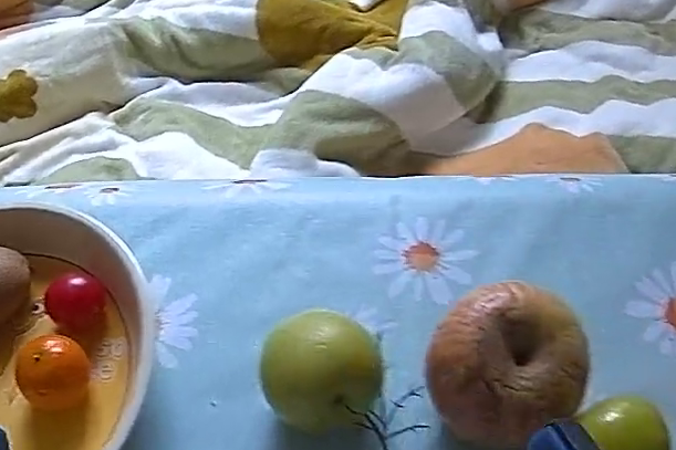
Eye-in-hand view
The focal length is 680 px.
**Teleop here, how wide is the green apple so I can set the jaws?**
52 millimeters.

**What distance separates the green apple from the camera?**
278 millimeters.

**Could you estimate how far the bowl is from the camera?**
312 millimeters.

